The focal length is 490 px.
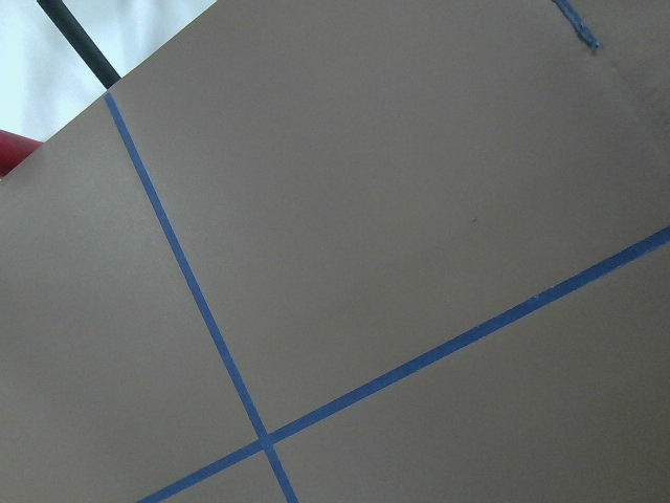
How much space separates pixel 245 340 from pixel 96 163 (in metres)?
0.255

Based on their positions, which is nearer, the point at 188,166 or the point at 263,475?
the point at 263,475

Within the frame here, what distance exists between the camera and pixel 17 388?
0.543m

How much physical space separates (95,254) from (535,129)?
44.4 centimetres

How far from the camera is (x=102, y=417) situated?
505 mm

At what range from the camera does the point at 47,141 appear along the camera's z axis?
0.546 meters

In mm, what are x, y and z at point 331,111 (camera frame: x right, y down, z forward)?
(-4, -129, 440)

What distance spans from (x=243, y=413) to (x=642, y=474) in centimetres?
32.6

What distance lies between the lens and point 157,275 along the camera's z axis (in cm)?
49.1

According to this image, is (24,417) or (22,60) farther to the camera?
(22,60)

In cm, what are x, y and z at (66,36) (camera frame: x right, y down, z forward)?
(-31.4, -25.5, 56.7)

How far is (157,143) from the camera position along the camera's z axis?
49.8cm

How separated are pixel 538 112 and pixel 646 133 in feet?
0.256

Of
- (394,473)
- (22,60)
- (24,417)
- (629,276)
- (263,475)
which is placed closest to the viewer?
(629,276)

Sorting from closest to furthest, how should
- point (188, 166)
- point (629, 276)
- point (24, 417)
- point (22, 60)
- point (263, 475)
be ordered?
point (629, 276), point (263, 475), point (188, 166), point (24, 417), point (22, 60)

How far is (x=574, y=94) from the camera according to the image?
37.8 cm

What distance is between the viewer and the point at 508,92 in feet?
1.291

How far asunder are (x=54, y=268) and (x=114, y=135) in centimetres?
16.1

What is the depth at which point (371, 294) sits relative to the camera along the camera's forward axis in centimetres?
42.2

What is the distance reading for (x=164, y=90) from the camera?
0.498 m

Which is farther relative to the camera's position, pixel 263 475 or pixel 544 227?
pixel 263 475

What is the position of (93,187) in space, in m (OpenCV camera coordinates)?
(-0.259, -0.072, 0.522)

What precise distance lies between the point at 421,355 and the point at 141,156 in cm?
34.3
